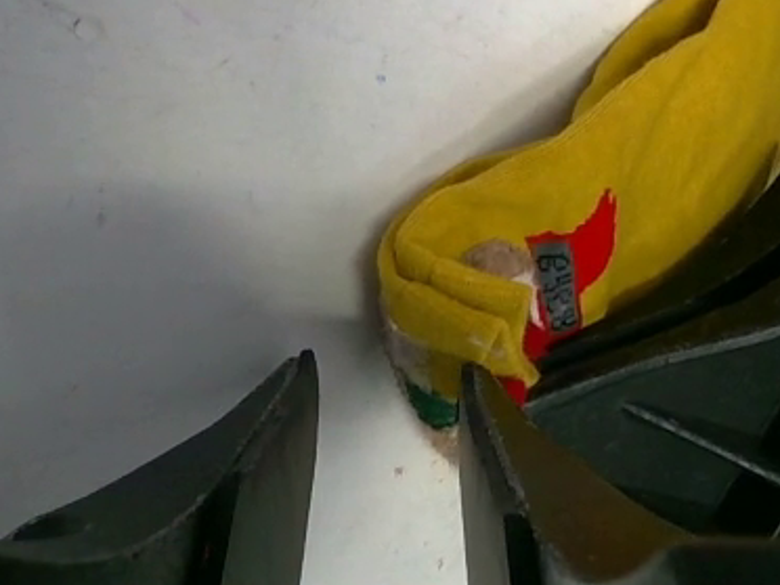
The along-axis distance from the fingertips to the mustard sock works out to 7.3 cm.
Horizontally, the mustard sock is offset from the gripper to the right.
